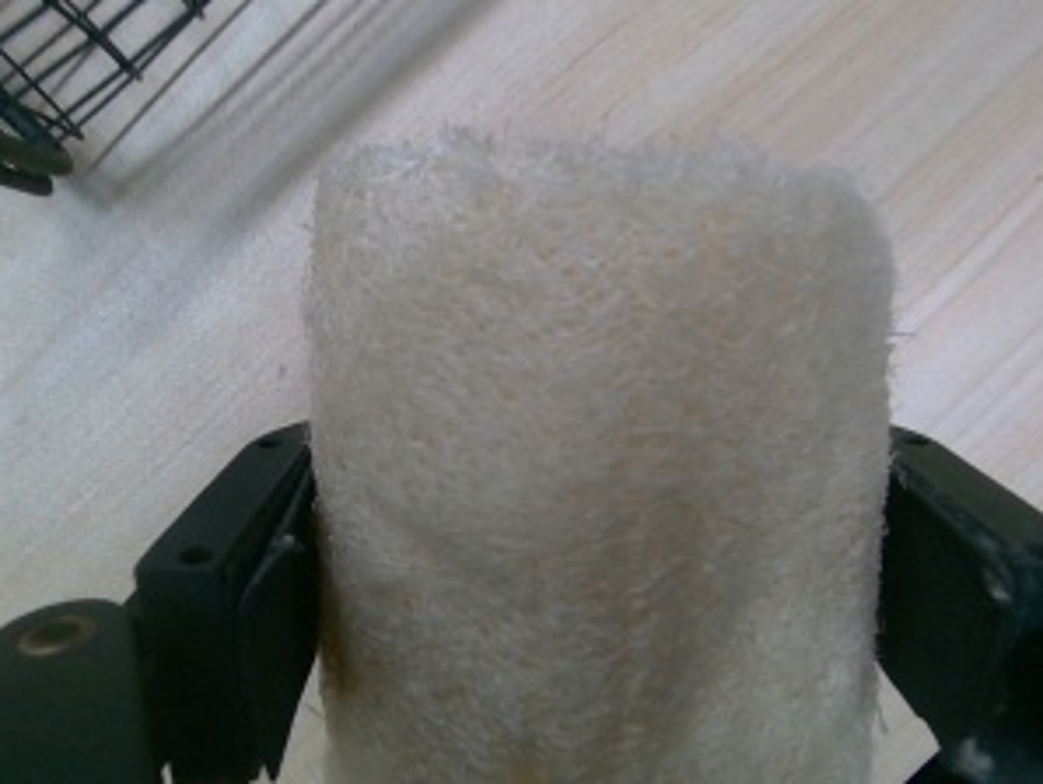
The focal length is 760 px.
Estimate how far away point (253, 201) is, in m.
0.128
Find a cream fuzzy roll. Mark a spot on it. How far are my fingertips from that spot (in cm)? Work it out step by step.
Where the fingertips would meet: at (576, 470), depth: about 11.4 cm
Cream fuzzy roll: at (603, 488), depth: about 6.8 cm
Ahead = object depth - fingertip depth = 6.8 - 11.4 = -4.6 cm
Right of the fingertips: about -0.1 cm
Down from the fingertips: about -0.1 cm
Straight-line distance = sqrt(ahead^2 + right^2 + down^2) = sqrt((-4.6)^2 + (-0.1)^2 + (-0.1)^2) = 4.6 cm
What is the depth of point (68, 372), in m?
0.128
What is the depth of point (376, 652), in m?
0.076
